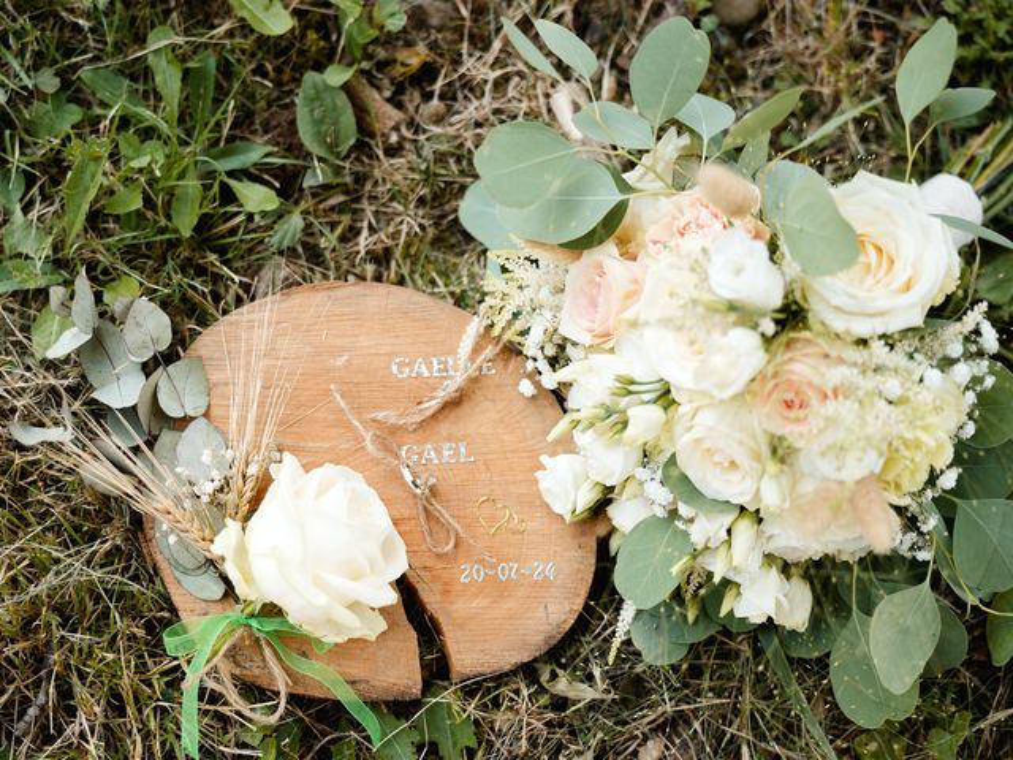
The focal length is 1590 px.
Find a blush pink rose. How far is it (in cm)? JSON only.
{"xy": [795, 387], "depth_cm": 59.0}
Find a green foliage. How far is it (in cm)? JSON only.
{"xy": [668, 68], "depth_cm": 65.6}
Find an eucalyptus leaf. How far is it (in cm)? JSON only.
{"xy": [565, 206], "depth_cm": 65.6}
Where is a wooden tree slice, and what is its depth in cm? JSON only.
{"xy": [453, 445], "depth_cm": 72.3}
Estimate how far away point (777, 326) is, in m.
0.604
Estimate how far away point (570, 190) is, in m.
0.655
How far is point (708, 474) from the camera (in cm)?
61.7
